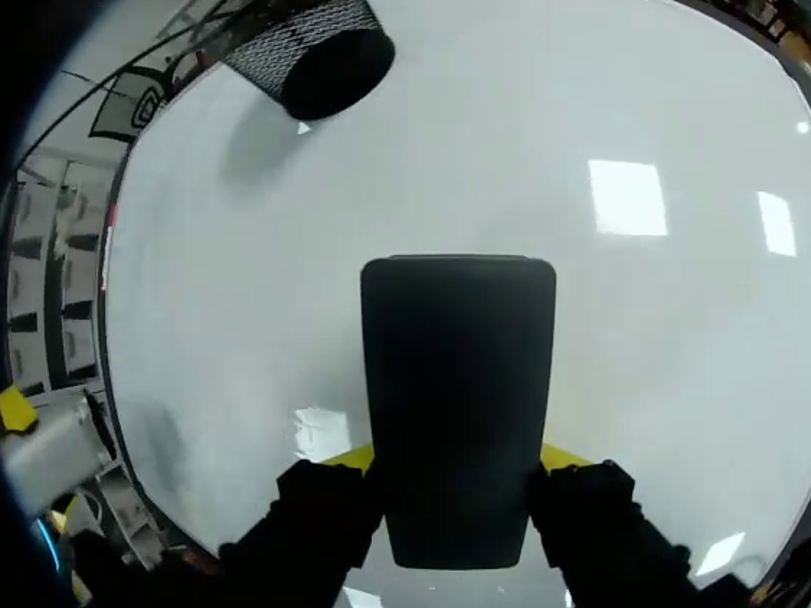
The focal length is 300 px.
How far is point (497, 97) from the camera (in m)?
0.120
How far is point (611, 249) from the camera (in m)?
0.118
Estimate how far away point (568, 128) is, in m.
0.116
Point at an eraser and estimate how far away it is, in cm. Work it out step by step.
Pixel: (458, 395)
Endpoints: (370, 412), (545, 412)
Size in pixels = 545 - 370 = 175 px
Physical size: about 4.9 cm
Depth = focal length * physical size / size in pixels = 300 * 4.9 / 175 = 8.4 cm
